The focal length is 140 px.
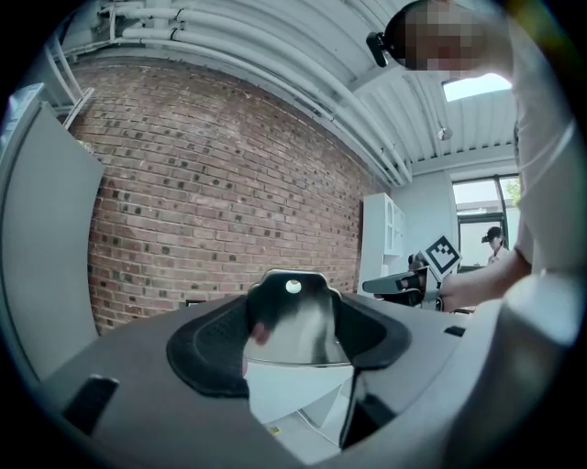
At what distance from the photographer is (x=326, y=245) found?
1.188m

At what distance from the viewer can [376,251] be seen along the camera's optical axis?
129.1 centimetres

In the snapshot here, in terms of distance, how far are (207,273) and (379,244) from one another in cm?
148.1

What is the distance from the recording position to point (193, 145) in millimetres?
607

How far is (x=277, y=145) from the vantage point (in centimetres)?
92.2

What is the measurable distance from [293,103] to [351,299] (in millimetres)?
1547

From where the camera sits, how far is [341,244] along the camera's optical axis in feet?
4.322

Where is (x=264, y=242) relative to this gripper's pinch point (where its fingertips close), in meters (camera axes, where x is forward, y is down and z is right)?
(0.756, 0.014, -0.191)

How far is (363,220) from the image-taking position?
145.9cm

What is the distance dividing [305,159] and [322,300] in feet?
3.906

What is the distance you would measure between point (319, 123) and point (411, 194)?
2.024 meters

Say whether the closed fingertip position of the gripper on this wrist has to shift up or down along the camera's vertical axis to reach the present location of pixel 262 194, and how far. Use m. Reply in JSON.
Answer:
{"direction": "up", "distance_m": 0.293}

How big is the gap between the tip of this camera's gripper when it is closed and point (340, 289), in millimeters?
1398

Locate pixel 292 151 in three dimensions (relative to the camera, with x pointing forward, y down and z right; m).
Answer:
(0.998, -0.632, -0.010)

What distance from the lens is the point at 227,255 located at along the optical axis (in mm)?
734

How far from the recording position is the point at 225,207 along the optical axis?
0.728 m

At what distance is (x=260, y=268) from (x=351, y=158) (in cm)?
162.8

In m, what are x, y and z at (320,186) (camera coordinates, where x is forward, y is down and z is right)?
(1.164, -0.398, 0.237)

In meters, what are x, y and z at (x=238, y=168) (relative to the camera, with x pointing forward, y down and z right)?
(0.766, -0.389, -0.337)

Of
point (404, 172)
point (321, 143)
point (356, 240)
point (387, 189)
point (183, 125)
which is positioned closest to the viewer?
point (183, 125)

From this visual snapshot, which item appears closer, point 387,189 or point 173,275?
point 173,275

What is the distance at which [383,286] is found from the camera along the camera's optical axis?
0.229 metres

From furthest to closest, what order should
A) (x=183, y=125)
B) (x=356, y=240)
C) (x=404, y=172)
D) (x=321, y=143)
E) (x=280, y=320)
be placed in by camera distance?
(x=404, y=172) → (x=356, y=240) → (x=321, y=143) → (x=183, y=125) → (x=280, y=320)

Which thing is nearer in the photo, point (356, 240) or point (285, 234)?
point (285, 234)

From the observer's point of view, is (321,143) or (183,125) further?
(321,143)

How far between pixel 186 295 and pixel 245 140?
0.993 m

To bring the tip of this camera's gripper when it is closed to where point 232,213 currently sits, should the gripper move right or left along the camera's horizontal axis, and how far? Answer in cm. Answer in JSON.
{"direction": "left", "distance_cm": 35.7}
